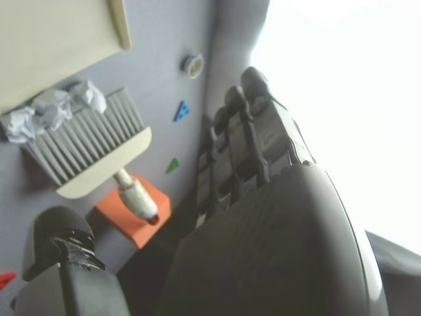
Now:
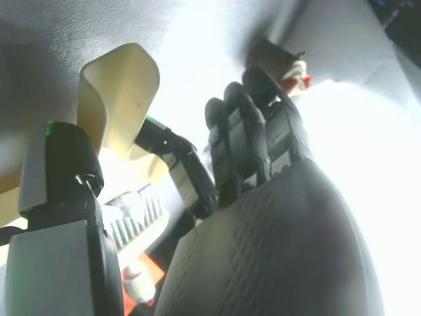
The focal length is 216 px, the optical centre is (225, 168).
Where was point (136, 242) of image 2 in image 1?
[119, 153]
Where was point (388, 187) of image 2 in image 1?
[386, 52]
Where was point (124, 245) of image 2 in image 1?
[105, 152]
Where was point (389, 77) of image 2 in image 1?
out of view
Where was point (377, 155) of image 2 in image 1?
[362, 11]
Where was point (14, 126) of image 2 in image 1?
out of view
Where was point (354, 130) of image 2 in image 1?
out of view
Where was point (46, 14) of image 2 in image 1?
out of view
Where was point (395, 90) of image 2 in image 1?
out of view
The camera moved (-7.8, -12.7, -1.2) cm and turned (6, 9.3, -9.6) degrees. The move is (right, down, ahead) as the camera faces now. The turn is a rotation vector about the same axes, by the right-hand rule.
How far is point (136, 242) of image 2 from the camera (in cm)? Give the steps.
In image 1: (119, 153)
Lens distortion: small
With the camera's turn undone = (119, 153) rotated by (-6, -9.3, 9.6) degrees = (75, 153)
Disparity in y = 153 - 242 = -89 px
Pixels from centre = 153 - 168 = -15 px
Depth = (focal length · move down - pixels from centre · move ahead) / disparity = (216 · (-12.7) - (-15) · (-1.2)) / (-89) = (-2743.2 - 18) / (-89) = -2761.2 / (-89) = 31.0 cm
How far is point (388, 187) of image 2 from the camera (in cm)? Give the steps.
In image 1: (386, 52)
Lens distortion: small
With the camera's turn undone = (386, 52) rotated by (-6, -9.3, 9.6) degrees = (345, 111)
Disparity in y = 111 - 187 = -76 px
Pixels from centre = 111 - 168 = -57 px
Depth = (focal length · move down - pixels from centre · move ahead) / disparity = (216 · (-12.7) - (-57) · (-1.2)) / (-76) = (-2743.2 - 68.4) / (-76) = -2811.6 / (-76) = 37.0 cm
